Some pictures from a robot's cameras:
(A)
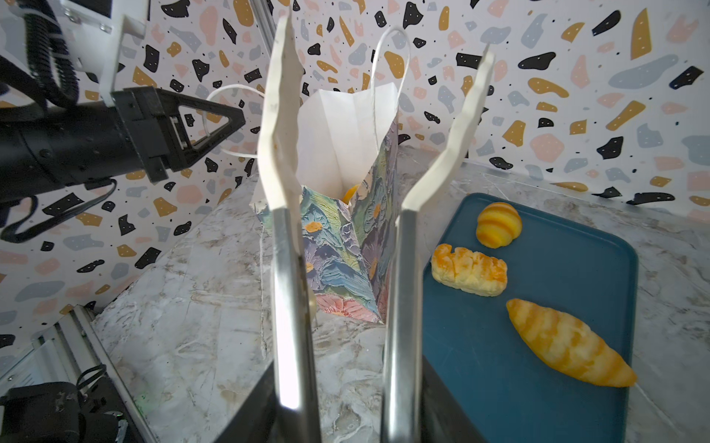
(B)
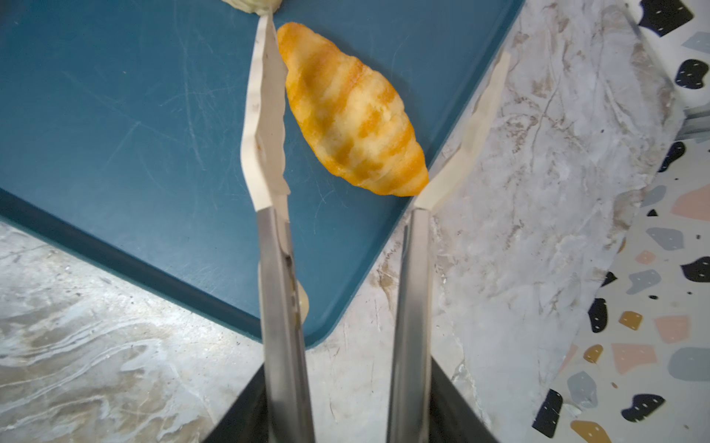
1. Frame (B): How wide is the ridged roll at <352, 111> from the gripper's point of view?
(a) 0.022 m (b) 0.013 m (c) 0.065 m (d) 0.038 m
(c) 0.065 m
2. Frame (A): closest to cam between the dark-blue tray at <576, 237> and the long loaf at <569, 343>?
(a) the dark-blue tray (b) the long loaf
(b) the long loaf
